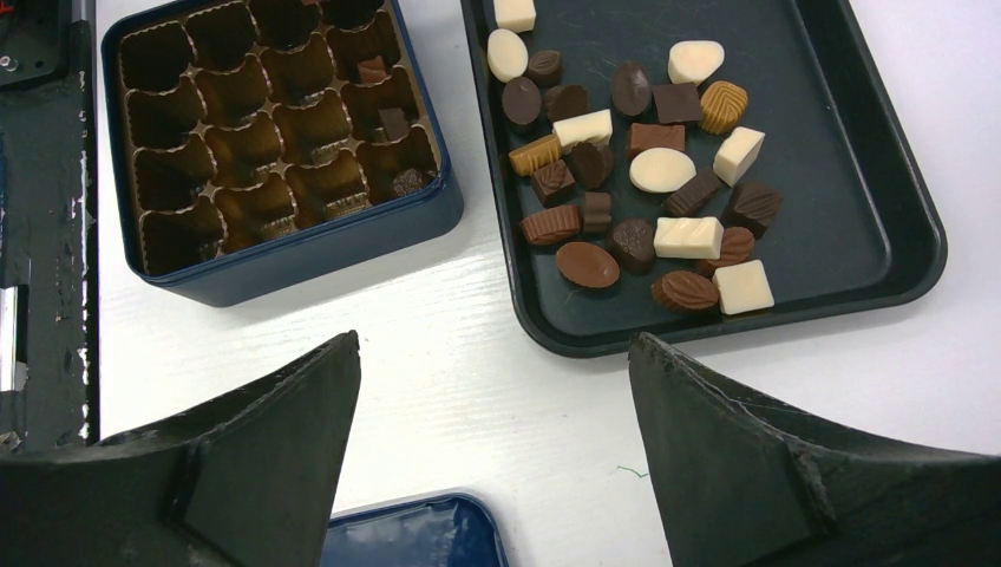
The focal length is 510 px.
For the part of the black tray at 849,251 to be kept by the crop, which half of the frame should be trimmed off, left or right? Answer: Left.
If the camera were level and pointing due north, would the black tray at 849,251 be toward the west or east? Answer: East.
